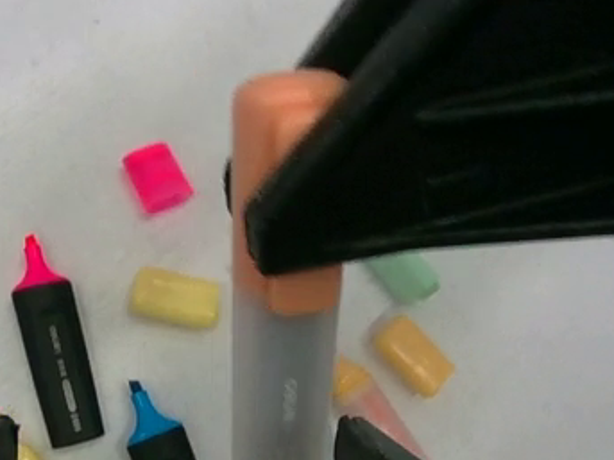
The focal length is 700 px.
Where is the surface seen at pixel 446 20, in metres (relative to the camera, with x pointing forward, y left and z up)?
(0.113, -0.021, 0.031)

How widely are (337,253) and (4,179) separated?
25.7 cm

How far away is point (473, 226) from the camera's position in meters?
0.127

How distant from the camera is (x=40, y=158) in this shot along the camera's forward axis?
13.40 inches

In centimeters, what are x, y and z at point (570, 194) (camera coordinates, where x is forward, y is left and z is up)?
(13.0, -4.6, 0.6)

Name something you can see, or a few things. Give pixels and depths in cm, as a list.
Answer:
- uncapped peach pen (364, 391): 34.3 cm
- amber cap (414, 355): 35.5 cm

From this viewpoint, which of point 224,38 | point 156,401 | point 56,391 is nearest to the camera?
point 56,391

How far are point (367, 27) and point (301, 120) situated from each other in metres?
0.026

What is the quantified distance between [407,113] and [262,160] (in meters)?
0.026

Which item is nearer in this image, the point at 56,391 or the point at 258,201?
the point at 258,201

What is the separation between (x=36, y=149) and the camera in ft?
1.121

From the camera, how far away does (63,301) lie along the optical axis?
0.302 m

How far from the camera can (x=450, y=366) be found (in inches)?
14.18

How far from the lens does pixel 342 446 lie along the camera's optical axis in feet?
0.459

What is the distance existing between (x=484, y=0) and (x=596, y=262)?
0.367 metres

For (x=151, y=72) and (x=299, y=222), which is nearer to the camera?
(x=299, y=222)

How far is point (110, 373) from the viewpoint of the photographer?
12.28 inches

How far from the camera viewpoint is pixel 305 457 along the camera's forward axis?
15.2 cm
